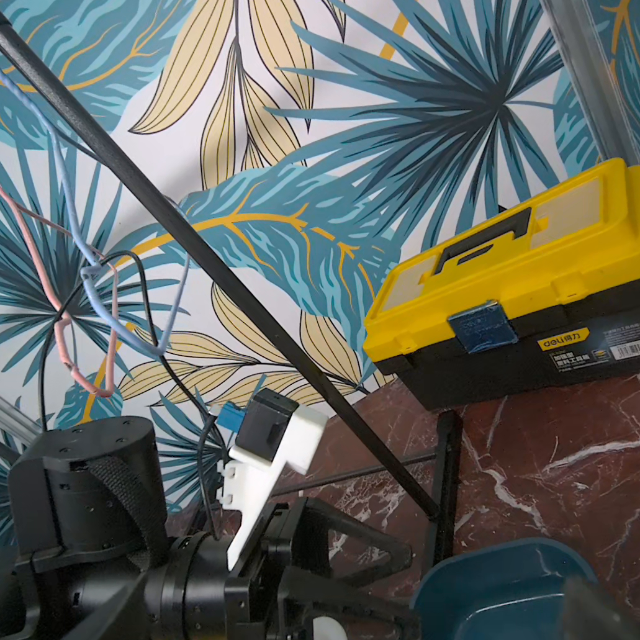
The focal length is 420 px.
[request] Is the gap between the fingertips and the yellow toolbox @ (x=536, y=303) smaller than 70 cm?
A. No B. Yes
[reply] B
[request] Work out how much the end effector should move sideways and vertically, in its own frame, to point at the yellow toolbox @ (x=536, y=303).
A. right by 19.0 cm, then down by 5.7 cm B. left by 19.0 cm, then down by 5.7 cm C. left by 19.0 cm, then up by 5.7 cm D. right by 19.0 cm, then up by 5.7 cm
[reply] A
